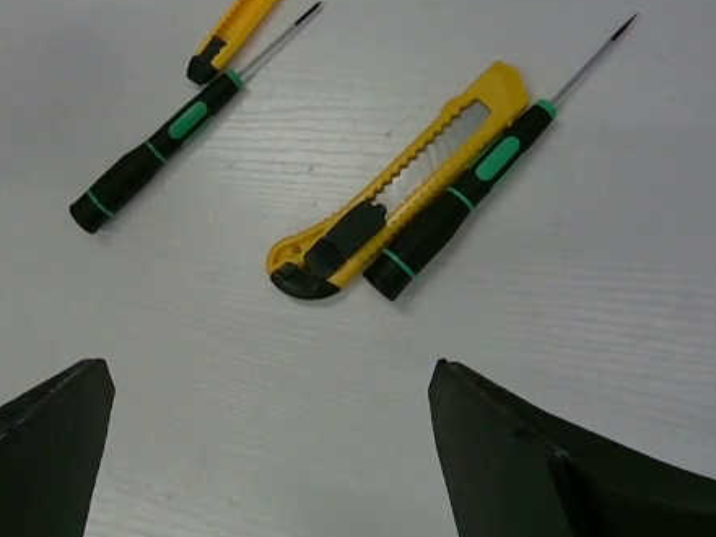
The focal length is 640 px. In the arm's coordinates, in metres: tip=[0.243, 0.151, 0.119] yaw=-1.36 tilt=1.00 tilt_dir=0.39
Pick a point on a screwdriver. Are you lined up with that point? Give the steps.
Screwdriver: pixel (117, 186)
Where the gripper would land, going straight down: (350, 370)
Error right in the image ≈ -0.100 m
Error up in the image ≈ 0.083 m
Image right, in the arm's axes = (cos(yaw), sin(yaw)) = (cos(-1.36), sin(-1.36)) = (0.209, -0.978)
Image up, in the arm's axes = (-sin(yaw), cos(yaw)) = (0.978, 0.209)
Move = error right × image right + error up × image up = -0.100 × (0.209, -0.978) + 0.083 × (0.978, 0.209) = (0.060, 0.115) m
Target = tip + move = (0.243, 0.151) + (0.060, 0.115) = (0.303, 0.266) m
Distance to move = √(0.060² + 0.115²) = 0.130 m
Lined up (within 0.02 m)? 0.130 ≥ 0.02, so no
